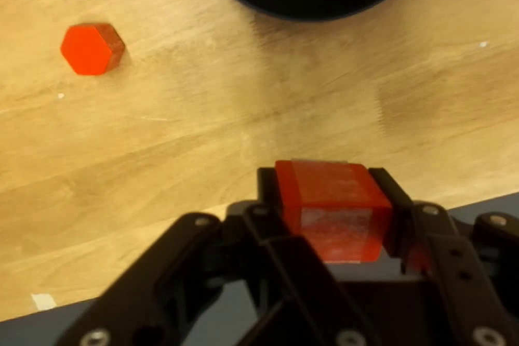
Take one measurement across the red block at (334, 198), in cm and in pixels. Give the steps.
Actual size ≈ 4.4 cm
Edge pixels: (334, 161), (334, 263)
Size in the image = 263 - 161 = 102 px
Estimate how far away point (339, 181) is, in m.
0.150
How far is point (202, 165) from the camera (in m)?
0.352
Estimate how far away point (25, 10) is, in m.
0.297
